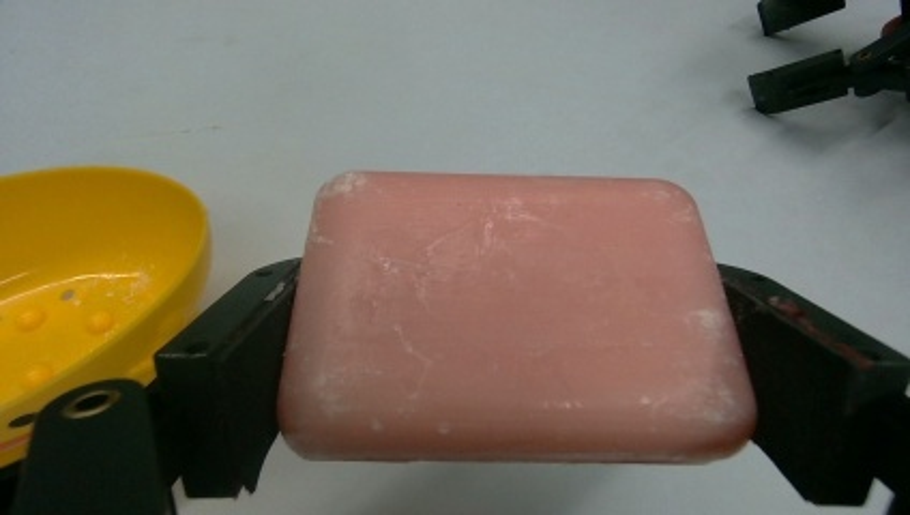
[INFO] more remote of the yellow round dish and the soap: yellow round dish
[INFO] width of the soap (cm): 4.8
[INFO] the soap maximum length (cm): 7.1
